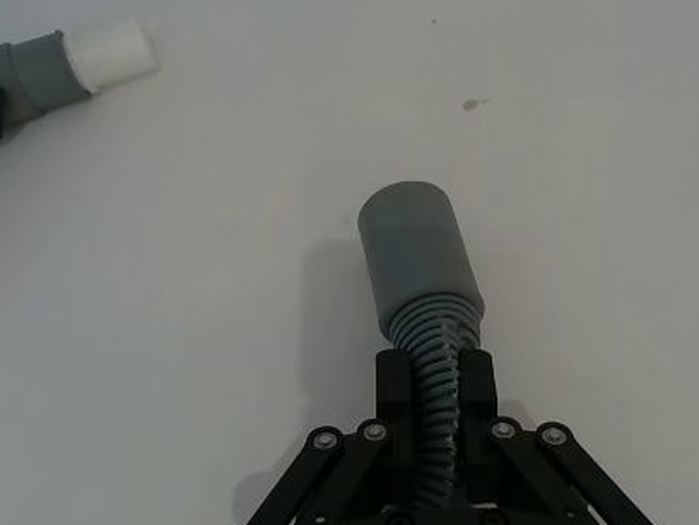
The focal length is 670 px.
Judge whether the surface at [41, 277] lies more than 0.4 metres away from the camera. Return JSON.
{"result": false}

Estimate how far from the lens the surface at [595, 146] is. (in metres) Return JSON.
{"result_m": 0.197}

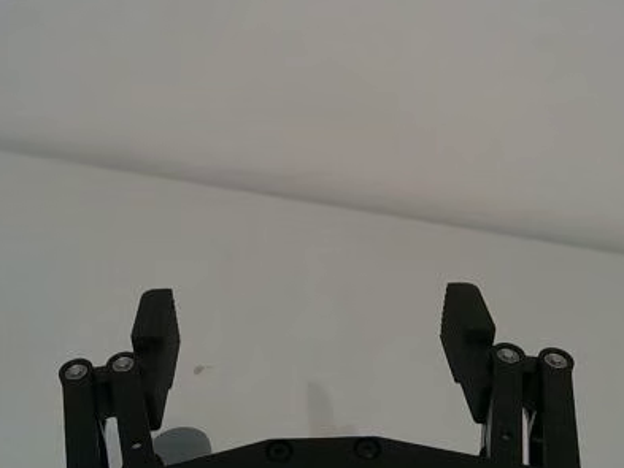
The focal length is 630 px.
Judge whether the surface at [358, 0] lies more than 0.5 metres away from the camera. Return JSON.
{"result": false}

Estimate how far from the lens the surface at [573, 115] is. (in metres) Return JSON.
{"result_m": 0.351}

